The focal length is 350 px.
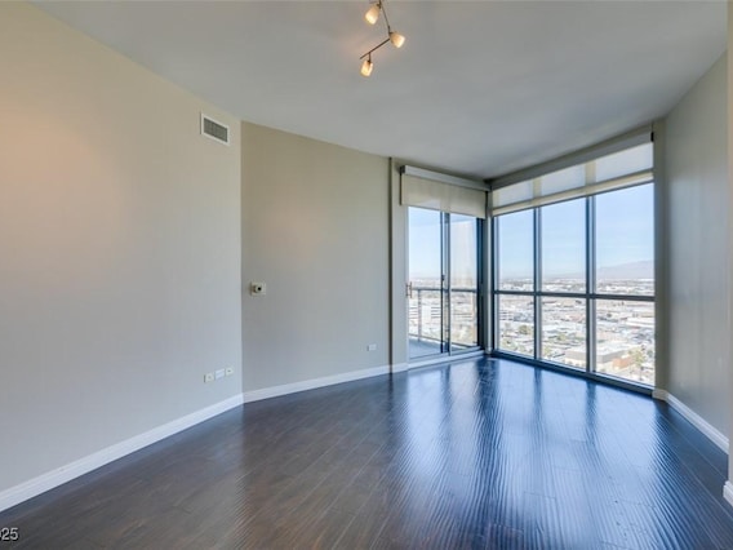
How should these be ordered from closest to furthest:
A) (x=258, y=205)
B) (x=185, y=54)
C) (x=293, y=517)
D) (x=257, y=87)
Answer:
(x=293, y=517) → (x=185, y=54) → (x=257, y=87) → (x=258, y=205)

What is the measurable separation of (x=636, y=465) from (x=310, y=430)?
2.48m

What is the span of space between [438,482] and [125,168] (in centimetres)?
319

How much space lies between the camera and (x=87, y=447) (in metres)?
2.39

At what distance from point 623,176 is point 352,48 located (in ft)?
11.8

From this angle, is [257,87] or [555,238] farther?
[555,238]

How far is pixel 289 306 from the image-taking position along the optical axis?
4101 millimetres

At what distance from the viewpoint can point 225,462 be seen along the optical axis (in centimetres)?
256

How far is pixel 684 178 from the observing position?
11.1ft

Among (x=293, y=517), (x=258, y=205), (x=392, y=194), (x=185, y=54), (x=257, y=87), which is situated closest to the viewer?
(x=293, y=517)

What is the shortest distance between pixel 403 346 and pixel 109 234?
377cm

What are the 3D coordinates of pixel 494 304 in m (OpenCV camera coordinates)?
(2.20, 0.50, 6.09)

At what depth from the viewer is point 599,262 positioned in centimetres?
460

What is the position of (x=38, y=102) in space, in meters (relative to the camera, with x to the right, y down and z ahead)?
(-2.05, -1.07, 2.14)

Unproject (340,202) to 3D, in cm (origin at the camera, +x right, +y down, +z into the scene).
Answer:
(-35, -94, 453)

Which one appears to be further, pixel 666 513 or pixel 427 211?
pixel 427 211

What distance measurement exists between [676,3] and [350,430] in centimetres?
373

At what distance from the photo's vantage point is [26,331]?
2.08m

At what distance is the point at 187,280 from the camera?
3.15 meters

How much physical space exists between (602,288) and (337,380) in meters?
3.59

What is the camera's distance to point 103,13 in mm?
2171

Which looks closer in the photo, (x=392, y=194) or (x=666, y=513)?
(x=666, y=513)

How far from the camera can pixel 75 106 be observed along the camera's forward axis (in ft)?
7.65
